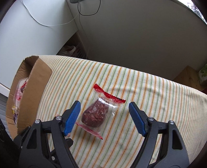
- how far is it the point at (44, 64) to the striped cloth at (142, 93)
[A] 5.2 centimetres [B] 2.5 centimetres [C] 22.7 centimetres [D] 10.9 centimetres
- [C] 22.7 centimetres
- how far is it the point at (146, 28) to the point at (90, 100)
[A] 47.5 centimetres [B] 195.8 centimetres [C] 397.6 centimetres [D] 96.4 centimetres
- [A] 47.5 centimetres
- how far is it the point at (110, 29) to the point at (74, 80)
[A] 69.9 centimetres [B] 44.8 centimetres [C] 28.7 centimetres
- [B] 44.8 centimetres
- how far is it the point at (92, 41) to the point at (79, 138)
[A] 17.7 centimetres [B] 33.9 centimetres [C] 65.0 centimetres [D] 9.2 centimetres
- [C] 65.0 centimetres
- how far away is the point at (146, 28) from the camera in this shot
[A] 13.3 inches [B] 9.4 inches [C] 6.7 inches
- [A] 13.3 inches
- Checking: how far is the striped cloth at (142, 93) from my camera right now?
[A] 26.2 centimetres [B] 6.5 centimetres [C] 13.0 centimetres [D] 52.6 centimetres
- [C] 13.0 centimetres
